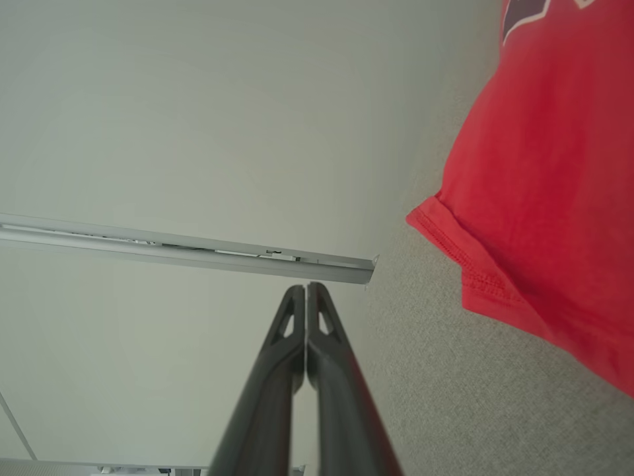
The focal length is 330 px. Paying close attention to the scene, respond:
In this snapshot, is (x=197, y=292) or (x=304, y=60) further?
(x=197, y=292)

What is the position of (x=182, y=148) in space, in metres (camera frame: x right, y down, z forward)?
(-0.256, -0.170, 0.621)

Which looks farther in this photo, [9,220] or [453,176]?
[9,220]

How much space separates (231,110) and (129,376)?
799 mm

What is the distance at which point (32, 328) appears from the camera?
774 millimetres

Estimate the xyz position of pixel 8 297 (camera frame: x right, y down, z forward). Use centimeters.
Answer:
(-74.5, 14.2, 72.6)

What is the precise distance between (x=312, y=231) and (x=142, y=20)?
1.563ft

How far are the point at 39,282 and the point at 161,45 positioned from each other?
601 mm

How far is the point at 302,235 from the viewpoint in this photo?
0.744 m

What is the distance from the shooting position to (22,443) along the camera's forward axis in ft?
3.318

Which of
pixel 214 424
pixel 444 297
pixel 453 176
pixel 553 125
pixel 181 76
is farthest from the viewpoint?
pixel 214 424

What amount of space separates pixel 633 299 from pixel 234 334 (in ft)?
2.799

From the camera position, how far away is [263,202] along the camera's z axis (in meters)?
0.693

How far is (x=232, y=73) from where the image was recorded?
569 mm

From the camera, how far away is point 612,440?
0.137 metres

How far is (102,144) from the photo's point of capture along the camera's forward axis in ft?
1.969

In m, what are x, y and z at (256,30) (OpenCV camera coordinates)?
(-0.098, -0.334, 0.543)

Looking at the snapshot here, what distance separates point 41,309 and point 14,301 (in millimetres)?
62

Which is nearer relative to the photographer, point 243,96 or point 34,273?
point 243,96

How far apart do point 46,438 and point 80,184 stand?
1000 mm

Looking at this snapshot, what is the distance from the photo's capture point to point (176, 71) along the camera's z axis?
21.97 inches

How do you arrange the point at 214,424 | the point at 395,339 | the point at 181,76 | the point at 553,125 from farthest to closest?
the point at 214,424
the point at 181,76
the point at 395,339
the point at 553,125

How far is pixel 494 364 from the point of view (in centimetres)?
20.6
